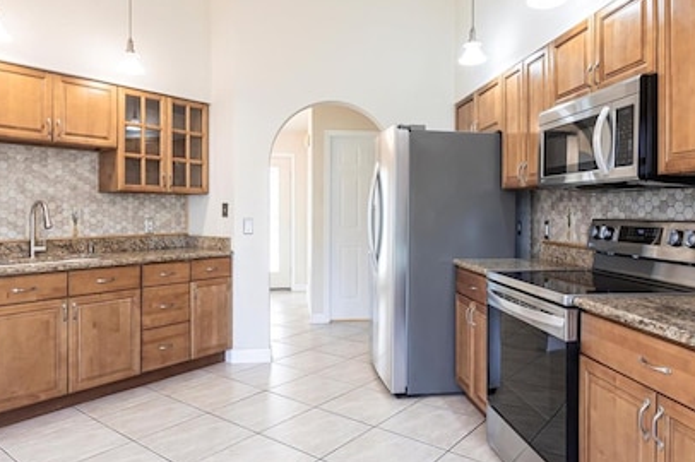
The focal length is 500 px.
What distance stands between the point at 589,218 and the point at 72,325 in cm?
321

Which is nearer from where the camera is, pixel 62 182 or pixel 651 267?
pixel 651 267

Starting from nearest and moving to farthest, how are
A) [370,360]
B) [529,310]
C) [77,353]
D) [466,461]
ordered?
[529,310] → [466,461] → [77,353] → [370,360]

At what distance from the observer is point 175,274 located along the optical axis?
3.81m

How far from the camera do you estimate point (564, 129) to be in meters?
2.53

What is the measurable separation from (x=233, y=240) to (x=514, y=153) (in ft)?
7.59

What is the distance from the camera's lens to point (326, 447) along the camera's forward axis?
2.71m

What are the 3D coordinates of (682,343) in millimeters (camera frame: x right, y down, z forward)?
(917, 305, 1368)

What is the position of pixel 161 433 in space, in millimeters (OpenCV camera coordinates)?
(-1030, 1123, 2897)

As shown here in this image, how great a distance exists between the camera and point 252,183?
4176 millimetres

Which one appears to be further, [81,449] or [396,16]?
[396,16]

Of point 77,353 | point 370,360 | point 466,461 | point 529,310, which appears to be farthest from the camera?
point 370,360

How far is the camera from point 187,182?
13.8ft

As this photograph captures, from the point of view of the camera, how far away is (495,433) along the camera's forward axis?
258 centimetres

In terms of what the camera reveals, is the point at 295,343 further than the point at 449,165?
Yes

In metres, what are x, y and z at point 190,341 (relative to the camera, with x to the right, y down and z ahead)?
(-1.19, 0.83, 3.92)

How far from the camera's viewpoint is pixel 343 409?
10.5 ft

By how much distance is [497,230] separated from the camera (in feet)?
11.1

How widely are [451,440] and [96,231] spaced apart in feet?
9.75

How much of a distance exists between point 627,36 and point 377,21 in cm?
253

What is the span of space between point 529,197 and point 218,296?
2507 millimetres

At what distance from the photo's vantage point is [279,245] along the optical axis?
7.94 m

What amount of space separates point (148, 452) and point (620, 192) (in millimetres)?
2809
